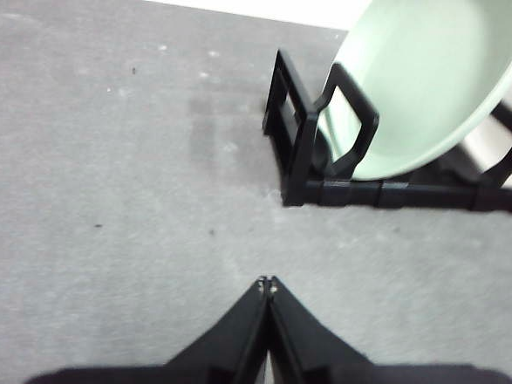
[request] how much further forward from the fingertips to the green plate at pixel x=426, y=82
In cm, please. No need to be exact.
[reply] 22 cm
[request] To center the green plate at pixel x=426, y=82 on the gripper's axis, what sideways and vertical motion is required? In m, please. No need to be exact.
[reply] 0.13 m to the right, 0.06 m up
